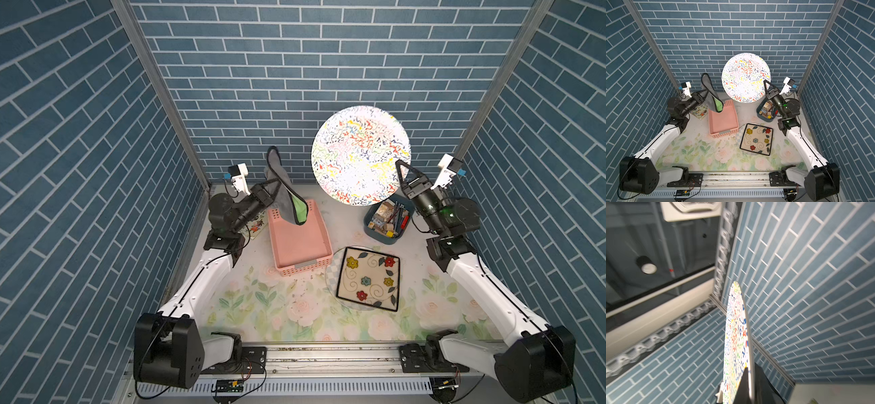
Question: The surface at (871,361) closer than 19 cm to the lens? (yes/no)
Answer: no

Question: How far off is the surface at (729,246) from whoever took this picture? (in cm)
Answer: 61.0 cm

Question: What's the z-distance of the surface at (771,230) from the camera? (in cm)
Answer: 43.0 cm

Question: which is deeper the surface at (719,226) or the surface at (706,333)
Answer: the surface at (706,333)

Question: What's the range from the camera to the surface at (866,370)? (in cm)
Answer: 43.0 cm

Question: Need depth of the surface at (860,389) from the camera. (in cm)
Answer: 43.3 cm

